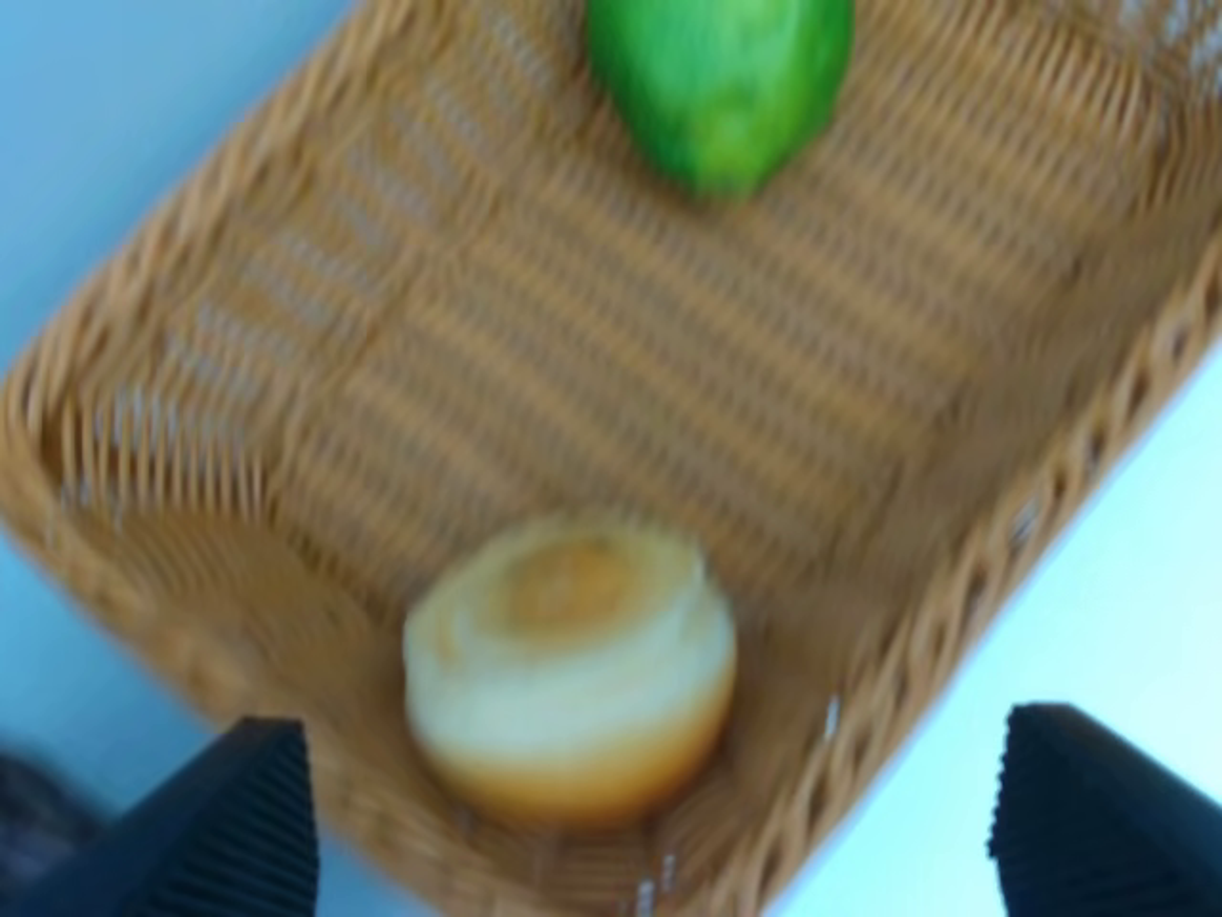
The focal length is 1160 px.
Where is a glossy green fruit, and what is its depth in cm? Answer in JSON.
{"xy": [720, 77], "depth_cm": 25.1}
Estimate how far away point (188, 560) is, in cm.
25.8
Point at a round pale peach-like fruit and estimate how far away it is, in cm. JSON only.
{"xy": [571, 667], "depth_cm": 22.8}
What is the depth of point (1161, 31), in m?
0.282
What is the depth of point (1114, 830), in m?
0.091
